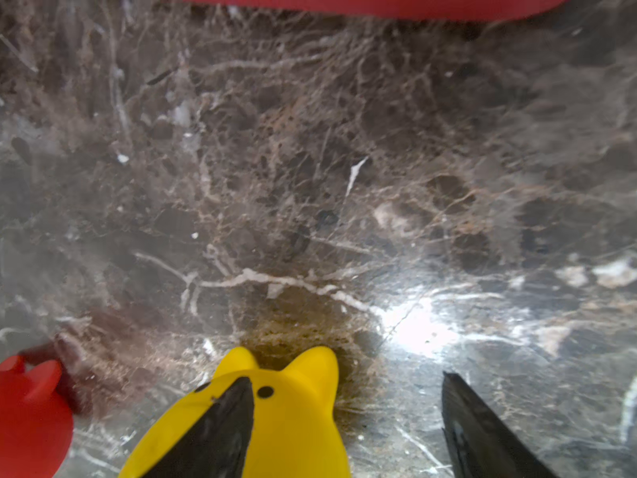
- How far must I push the gripper forward so the fingertips line up with the red piggy bank?
(A) 2.6 inches
(B) 1.0 inches
(C) 0.6 inches
(D) 1.6 inches
- A
- Side of the red piggy bank with respect to the end effector: left or right?
(A) right
(B) left
- B
- For the hand to aim right at the red piggy bank, up or down according to its camera?
(A) up
(B) down
- B
